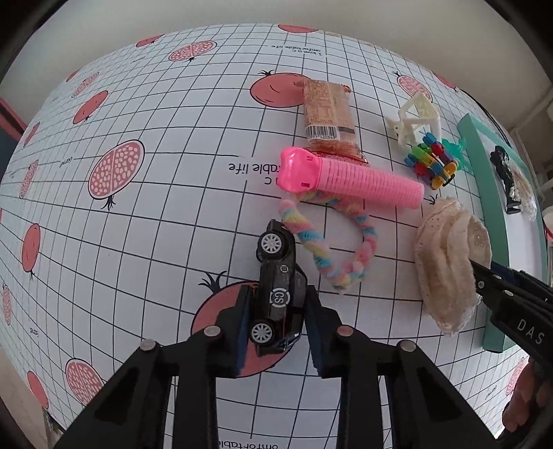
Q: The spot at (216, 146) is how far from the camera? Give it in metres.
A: 0.153m
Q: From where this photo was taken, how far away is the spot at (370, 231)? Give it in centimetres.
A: 13.9cm
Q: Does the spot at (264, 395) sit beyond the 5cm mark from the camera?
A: yes
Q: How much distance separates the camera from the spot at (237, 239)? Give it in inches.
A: 5.4in
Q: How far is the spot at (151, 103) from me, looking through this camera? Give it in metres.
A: 0.167m
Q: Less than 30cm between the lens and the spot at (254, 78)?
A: yes
